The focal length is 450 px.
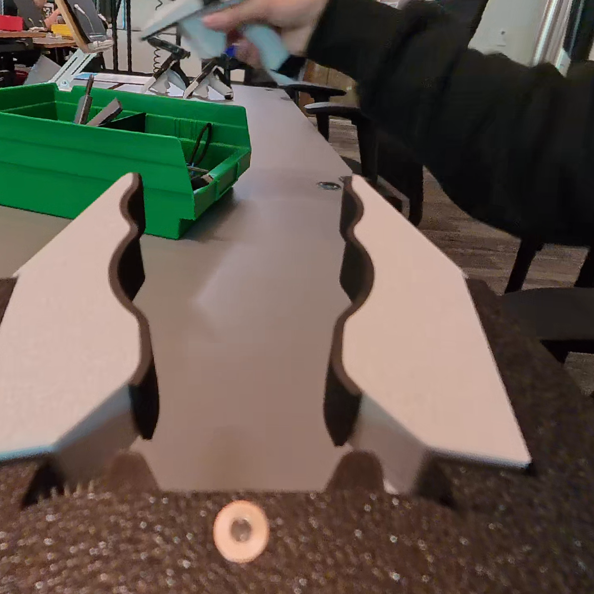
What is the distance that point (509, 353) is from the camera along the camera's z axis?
0.084 metres

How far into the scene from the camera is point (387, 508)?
0.192 feet

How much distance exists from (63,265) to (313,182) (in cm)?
57.2

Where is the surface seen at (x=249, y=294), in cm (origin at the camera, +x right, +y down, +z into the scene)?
(-4.1, -0.6, 35.6)

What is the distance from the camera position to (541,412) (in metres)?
0.076

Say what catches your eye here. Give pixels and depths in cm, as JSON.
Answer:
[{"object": "black sleeve", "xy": [549, 124], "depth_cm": 36.3}, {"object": "bin", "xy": [58, 170], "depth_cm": 38.8}]

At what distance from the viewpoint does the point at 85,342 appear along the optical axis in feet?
0.250

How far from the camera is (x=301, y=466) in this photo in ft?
0.765

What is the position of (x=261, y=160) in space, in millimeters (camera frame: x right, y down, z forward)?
(-61, -229, 701)

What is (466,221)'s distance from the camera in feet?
9.136

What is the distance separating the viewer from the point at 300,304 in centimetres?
35.3

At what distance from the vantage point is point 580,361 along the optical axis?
64.52 inches
